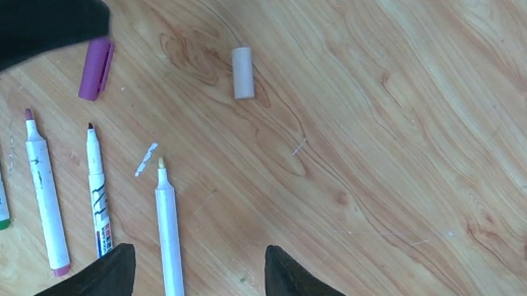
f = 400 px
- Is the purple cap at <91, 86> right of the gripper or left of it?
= left
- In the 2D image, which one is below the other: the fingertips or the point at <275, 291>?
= the point at <275, 291>
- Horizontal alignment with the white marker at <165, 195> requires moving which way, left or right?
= left
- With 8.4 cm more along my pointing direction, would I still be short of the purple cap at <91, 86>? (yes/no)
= yes
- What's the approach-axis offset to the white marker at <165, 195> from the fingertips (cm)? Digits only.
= 9.2
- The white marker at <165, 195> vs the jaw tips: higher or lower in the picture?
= higher
